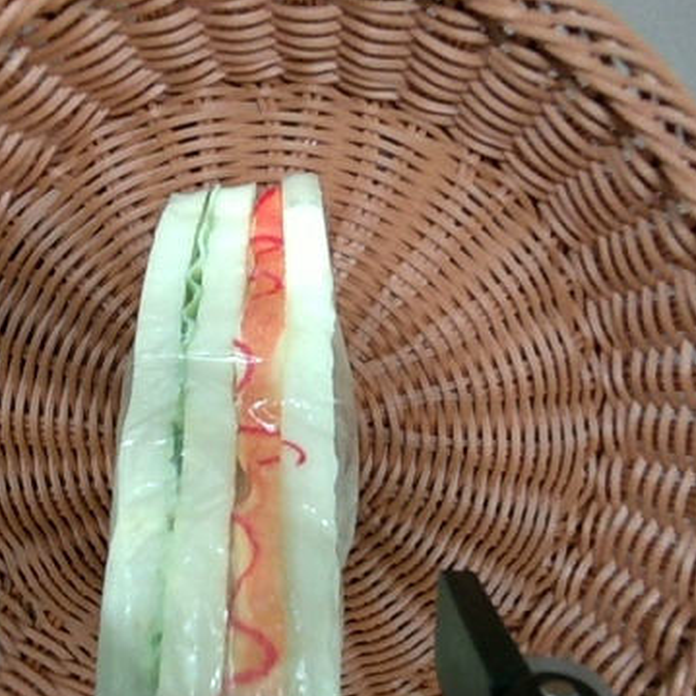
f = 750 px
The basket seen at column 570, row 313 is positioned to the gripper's right.
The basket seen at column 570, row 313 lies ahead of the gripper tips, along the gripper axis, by 88 mm.
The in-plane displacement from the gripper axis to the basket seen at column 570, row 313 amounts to 108 mm right and 48 mm up.
